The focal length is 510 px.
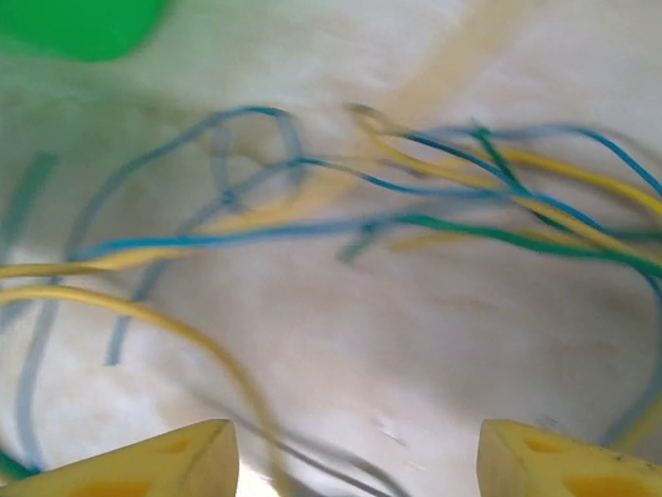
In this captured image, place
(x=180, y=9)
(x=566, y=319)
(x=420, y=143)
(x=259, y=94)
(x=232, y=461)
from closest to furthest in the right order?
(x=232, y=461)
(x=566, y=319)
(x=420, y=143)
(x=259, y=94)
(x=180, y=9)

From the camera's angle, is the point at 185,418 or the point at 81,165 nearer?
the point at 185,418

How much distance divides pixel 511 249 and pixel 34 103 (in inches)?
9.80

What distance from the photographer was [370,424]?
0.169m

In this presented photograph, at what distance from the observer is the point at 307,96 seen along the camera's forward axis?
204 mm

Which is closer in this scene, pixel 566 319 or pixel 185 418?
pixel 566 319

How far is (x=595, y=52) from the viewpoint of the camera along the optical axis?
0.163 metres

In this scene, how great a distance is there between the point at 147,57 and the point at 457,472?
22.0 centimetres

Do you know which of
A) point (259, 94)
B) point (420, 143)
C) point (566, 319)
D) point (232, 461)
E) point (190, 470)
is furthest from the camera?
point (259, 94)

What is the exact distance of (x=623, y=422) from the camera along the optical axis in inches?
5.52

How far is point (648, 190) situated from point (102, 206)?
0.715ft

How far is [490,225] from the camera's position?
16.6 centimetres

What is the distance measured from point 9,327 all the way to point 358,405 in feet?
0.580

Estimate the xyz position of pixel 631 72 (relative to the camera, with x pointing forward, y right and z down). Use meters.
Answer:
(0.157, 0.095, -0.056)

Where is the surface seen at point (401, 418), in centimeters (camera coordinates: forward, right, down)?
(16.5, 2.3, 5.5)

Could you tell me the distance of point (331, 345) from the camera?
0.180m

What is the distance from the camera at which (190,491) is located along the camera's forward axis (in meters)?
0.072

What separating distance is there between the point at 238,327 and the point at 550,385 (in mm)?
112

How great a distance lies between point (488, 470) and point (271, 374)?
0.370 feet

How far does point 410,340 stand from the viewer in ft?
0.555

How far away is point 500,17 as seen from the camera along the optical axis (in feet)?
0.585

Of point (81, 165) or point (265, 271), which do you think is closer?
point (265, 271)

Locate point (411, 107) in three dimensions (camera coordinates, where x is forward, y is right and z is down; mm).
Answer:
(185, 29, -51)
